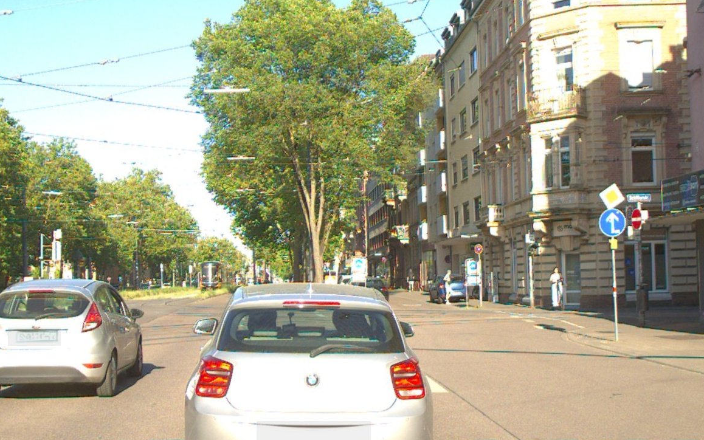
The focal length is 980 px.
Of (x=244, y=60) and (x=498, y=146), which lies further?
(x=244, y=60)

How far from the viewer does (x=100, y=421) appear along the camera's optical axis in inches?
394

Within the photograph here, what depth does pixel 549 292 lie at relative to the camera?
43060 millimetres

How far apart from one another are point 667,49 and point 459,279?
17.3 meters

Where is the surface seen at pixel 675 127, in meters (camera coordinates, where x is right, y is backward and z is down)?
(13.62, -41.96, -3.72)

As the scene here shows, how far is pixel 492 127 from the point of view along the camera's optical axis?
53.5m

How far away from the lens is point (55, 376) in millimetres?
11275

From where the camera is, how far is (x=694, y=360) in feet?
56.5

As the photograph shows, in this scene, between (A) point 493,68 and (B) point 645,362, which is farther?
(A) point 493,68

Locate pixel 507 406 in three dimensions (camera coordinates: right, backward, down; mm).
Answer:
(1803, -11368, 2061)

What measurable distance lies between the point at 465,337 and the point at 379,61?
36.8 meters

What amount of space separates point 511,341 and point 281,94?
108 feet

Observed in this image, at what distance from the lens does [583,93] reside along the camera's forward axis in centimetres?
4201

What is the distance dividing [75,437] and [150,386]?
4.12 m

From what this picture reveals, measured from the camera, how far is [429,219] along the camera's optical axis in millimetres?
76279

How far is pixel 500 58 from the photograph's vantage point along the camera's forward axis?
51350 mm

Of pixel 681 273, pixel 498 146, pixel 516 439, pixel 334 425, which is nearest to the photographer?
pixel 334 425

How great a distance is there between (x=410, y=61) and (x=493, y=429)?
2007 inches

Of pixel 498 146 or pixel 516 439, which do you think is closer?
pixel 516 439

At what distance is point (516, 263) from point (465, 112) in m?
14.1

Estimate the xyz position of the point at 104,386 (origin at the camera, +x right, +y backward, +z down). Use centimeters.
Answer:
(-298, -1170, 191)

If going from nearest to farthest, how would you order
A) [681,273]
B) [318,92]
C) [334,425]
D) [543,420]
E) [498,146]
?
[334,425] → [543,420] → [681,273] → [498,146] → [318,92]

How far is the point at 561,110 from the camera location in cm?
4172
